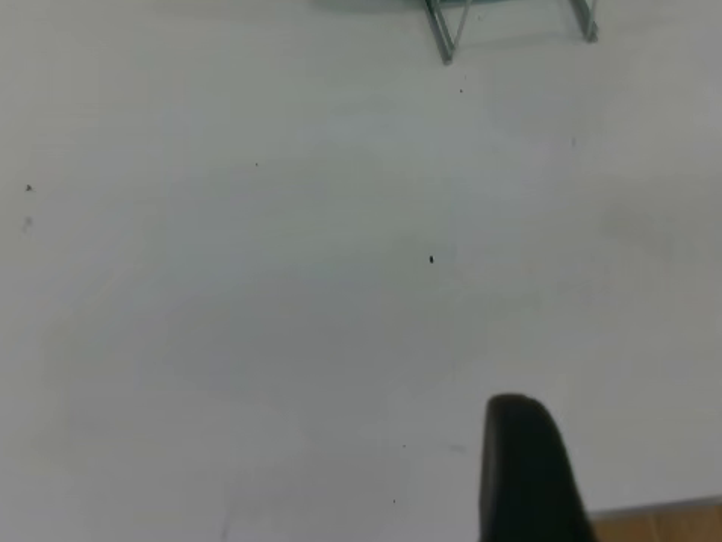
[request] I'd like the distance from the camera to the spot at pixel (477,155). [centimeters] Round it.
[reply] Approximately 49 centimeters.
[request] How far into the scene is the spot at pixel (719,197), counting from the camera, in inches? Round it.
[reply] It's 19 inches away.
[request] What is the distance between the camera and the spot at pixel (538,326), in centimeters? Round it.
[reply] The depth is 45 centimeters.
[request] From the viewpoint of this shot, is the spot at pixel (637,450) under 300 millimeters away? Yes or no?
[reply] no
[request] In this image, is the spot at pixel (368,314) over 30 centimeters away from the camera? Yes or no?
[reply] yes
